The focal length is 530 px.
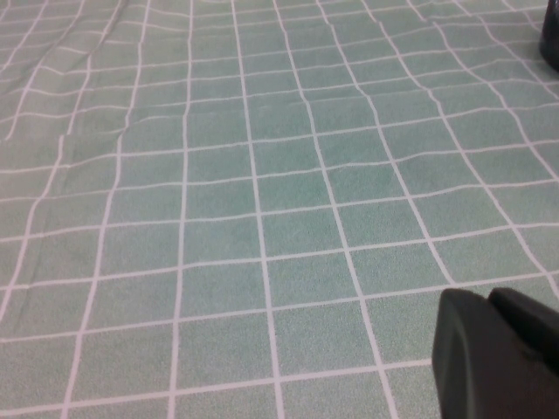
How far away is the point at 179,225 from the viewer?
0.324 m

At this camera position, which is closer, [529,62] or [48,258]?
[48,258]

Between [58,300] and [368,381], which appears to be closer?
[368,381]

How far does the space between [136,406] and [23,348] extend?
0.233 ft

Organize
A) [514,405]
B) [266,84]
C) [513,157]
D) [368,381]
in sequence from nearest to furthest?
[514,405]
[368,381]
[513,157]
[266,84]

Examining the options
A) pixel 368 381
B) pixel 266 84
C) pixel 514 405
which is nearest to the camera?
pixel 514 405

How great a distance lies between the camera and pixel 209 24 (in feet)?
1.781

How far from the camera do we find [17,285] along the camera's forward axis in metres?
0.295

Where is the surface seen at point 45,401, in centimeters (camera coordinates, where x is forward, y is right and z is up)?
(24.3, -10.5, -8.5)

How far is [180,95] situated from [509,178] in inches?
10.25

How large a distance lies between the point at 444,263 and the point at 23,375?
0.725ft

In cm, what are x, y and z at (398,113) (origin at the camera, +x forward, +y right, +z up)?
(40.0, 9.3, 7.9)

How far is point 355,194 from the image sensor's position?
0.335 m

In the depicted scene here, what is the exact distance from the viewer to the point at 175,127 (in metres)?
0.401

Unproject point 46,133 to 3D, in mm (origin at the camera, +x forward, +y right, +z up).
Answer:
(406, -175, 63)

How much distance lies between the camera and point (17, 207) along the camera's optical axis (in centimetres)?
34.4

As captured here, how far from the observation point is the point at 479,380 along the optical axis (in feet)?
0.236

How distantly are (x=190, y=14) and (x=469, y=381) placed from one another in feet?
1.826

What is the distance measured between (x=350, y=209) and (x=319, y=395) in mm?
125

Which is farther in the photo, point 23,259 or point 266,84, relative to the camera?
point 266,84

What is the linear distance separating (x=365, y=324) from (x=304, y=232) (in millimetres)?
72

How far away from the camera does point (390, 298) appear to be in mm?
274

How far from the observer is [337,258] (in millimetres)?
296
